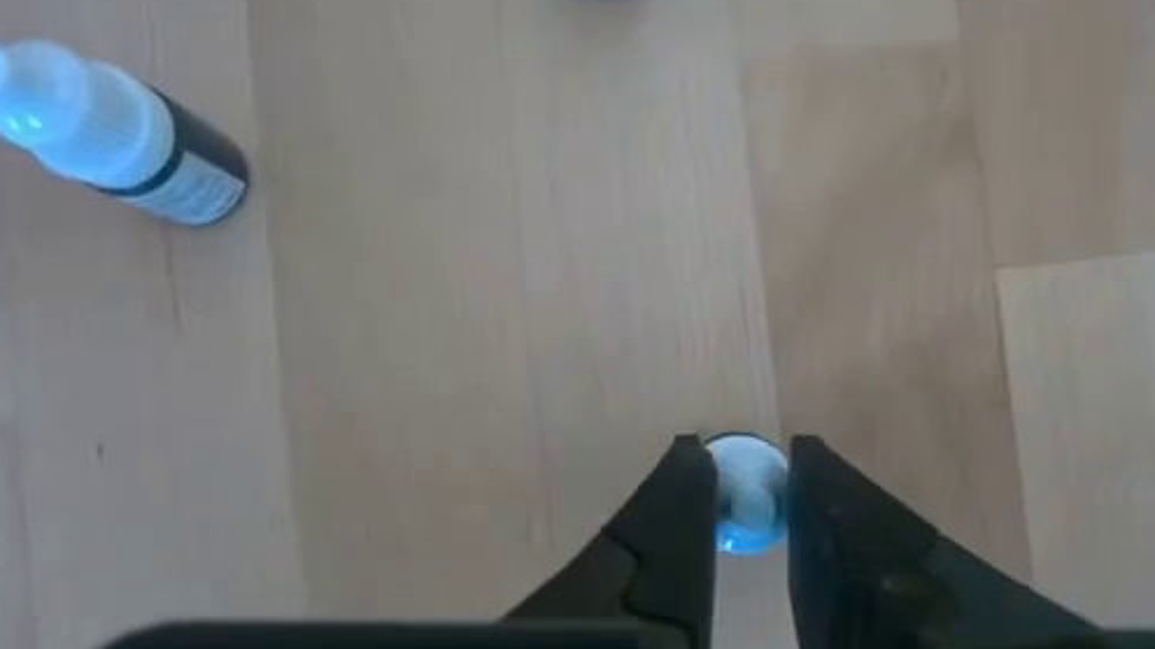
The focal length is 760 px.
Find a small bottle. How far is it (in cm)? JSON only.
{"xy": [103, 129], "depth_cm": 10.6}
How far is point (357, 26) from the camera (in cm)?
14.7
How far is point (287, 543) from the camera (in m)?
0.14
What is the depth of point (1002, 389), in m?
0.15
